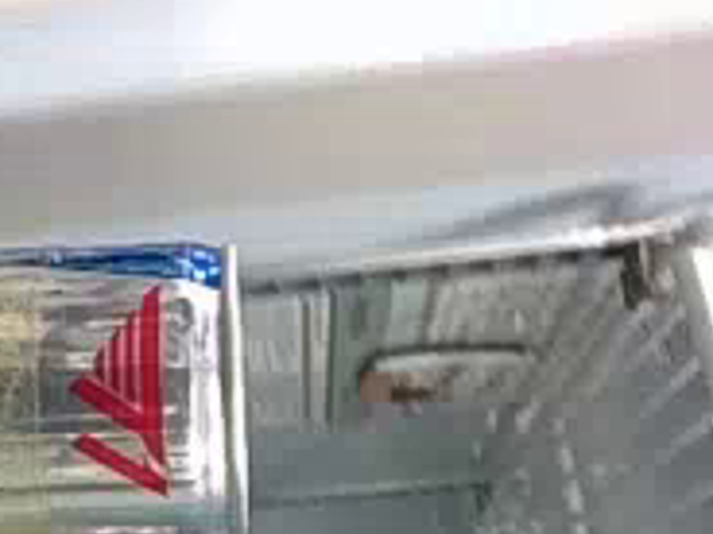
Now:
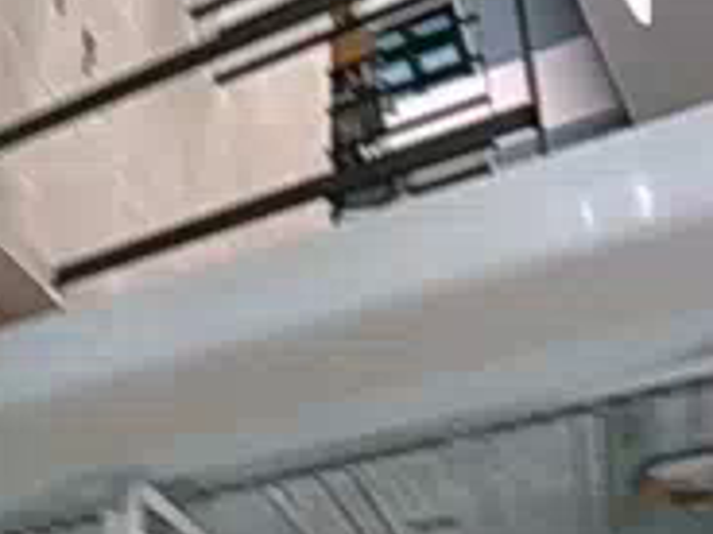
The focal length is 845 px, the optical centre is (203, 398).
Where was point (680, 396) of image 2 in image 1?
[417, 284]
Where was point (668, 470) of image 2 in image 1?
[391, 365]
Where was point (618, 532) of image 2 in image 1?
[334, 424]
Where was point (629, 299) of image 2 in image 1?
[382, 154]
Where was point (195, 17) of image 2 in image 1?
out of view
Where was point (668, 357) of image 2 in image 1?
[412, 235]
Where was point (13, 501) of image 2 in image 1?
out of view
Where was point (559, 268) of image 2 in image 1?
[309, 95]
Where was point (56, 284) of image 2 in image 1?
out of view
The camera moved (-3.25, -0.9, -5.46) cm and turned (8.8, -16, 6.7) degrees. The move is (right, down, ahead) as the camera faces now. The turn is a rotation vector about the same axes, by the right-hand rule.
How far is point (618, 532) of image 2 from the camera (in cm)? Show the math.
Same point in image 1: (334, 424)
Lens distortion: small
Corrected for the turn = (334, 424) rotated by (-8.8, 16, -6.7) degrees = (609, 532)
Parallax in x = 609 - 618 = -9 px, too small to triangulate
Depth ≈ 42.8 cm
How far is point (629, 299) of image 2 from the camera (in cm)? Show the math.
Same point in image 1: (382, 154)
Lens distortion: small
Corrected for the turn = (382, 154) rotated by (-8.8, 16, -6.7) degrees = (614, 239)
Parallax in y = 239 - 299 = -60 px
Pixels from centre = 239 - 398 = -159 px
Depth = (focal length · move down - pixels from centre · move ahead) / parallax = (845 · (-0.9) - (-159) · (-5.46)) / (-60) = (-760.5 - 868.14) / (-60) = -1628.64 / (-60) = 27.1 cm
